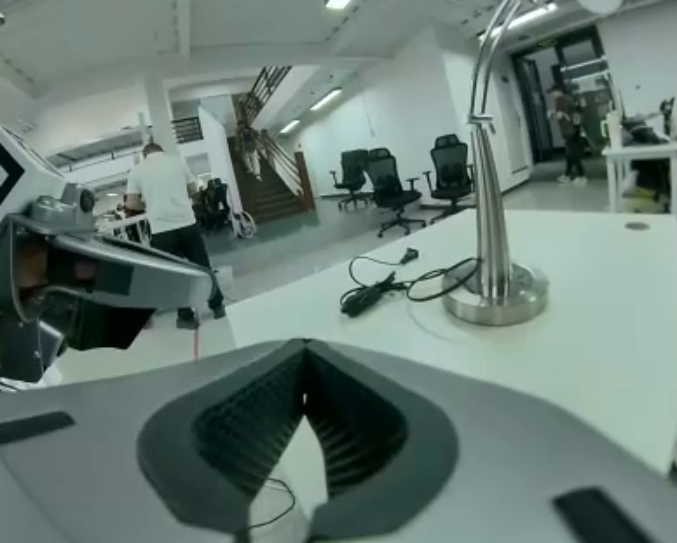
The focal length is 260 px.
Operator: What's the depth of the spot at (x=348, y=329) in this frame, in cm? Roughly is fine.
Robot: around 36 cm
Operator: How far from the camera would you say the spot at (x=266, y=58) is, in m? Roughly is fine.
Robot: around 2.46 m
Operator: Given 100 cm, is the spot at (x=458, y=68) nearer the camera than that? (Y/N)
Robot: N
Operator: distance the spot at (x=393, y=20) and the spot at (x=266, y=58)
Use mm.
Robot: around 1717 mm
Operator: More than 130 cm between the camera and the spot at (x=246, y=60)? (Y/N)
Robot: Y
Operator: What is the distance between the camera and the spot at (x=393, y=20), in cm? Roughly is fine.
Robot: around 234 cm
